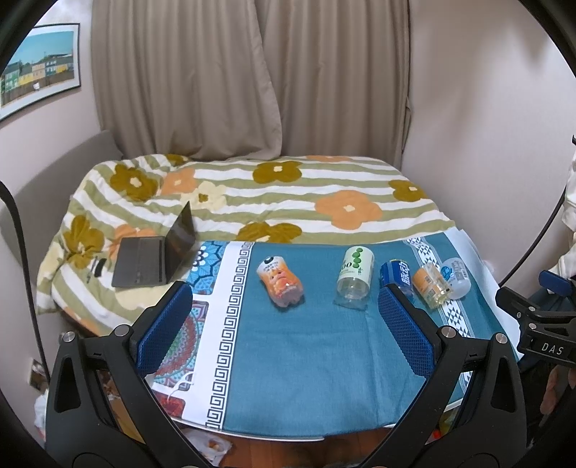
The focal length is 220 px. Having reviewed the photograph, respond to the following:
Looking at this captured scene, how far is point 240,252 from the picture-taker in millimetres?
493

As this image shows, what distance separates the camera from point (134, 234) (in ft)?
2.678

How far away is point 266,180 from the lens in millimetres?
1118

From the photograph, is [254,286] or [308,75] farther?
[308,75]

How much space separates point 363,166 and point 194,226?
39.10 inches

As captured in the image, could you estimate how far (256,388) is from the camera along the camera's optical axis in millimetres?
259

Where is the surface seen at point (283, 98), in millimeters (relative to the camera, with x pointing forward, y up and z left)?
(1258, 768, 22)

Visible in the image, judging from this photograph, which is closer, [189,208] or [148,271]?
[148,271]

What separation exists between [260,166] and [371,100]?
2.899ft

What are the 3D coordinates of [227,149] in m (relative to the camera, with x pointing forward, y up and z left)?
(1.392, 0.467, 0.392)

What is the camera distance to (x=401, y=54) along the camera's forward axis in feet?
3.341

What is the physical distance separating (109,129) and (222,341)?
5.432 feet

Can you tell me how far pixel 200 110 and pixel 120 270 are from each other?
1.076 meters

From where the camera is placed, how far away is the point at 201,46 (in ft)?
3.110

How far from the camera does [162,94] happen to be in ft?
3.646

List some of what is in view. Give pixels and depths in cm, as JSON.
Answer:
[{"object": "open laptop", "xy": [155, 257], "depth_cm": 72.3}, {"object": "flowered striped quilt", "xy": [288, 194], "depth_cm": 101.6}]

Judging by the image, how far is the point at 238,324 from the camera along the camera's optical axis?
0.350 m

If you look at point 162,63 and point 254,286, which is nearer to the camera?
point 254,286
